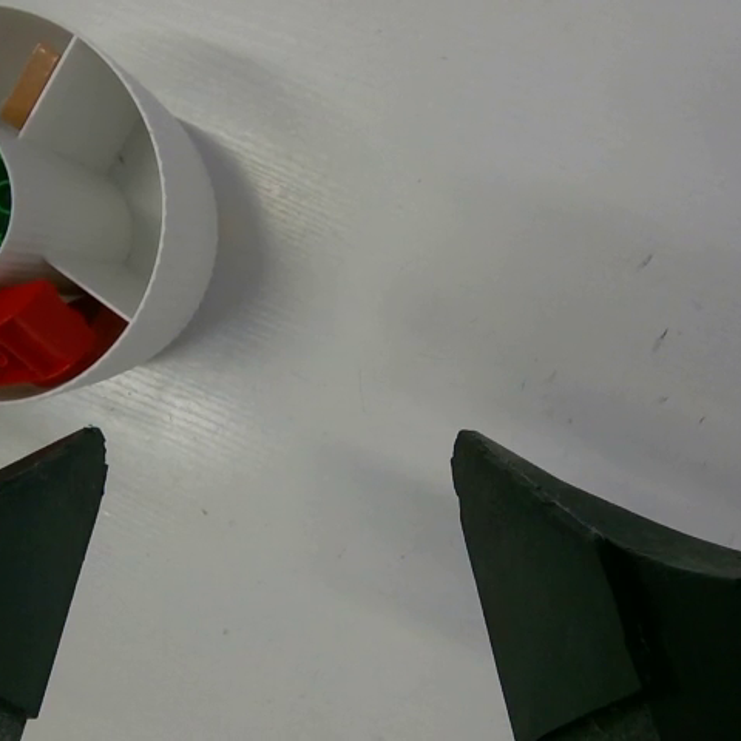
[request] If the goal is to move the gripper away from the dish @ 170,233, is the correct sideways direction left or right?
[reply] right
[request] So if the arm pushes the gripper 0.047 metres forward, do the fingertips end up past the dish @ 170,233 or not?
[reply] nope
